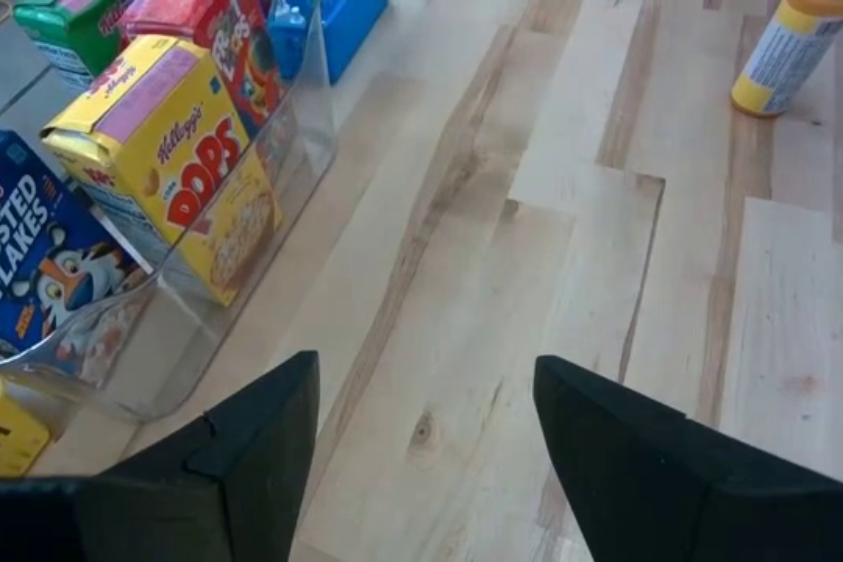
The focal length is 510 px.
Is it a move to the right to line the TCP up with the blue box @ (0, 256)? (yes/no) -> no
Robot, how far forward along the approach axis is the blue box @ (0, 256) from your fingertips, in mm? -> around 107 millimetres
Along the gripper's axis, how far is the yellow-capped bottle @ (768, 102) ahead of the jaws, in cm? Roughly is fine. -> around 24 centimetres
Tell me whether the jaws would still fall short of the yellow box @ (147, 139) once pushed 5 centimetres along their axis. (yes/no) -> yes
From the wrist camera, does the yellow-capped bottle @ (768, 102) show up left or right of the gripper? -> right
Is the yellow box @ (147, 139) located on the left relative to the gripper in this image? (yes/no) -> yes
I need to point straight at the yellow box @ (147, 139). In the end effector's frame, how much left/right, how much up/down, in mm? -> left: 108 millimetres / up: 41 millimetres
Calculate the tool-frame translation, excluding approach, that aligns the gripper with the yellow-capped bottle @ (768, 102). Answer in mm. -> right: 232 millimetres / up: 57 millimetres
